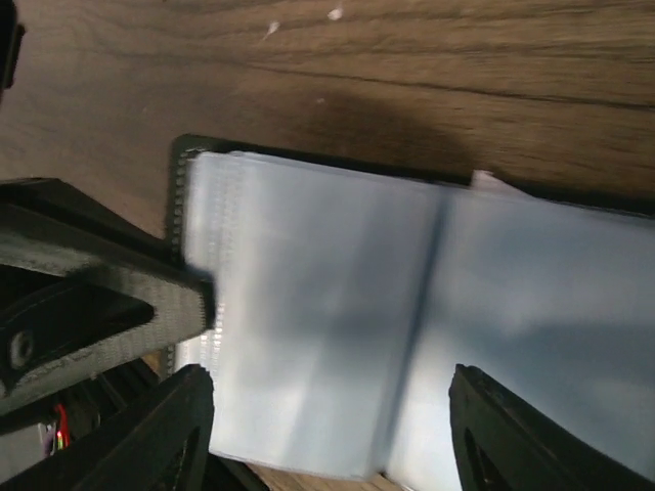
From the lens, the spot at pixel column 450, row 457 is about 11.1 centimetres away.
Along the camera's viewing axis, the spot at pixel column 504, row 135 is 10.9 centimetres out.
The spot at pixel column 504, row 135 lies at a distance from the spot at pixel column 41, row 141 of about 40.2 centimetres.
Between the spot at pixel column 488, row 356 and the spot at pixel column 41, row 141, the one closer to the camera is the spot at pixel column 488, row 356.
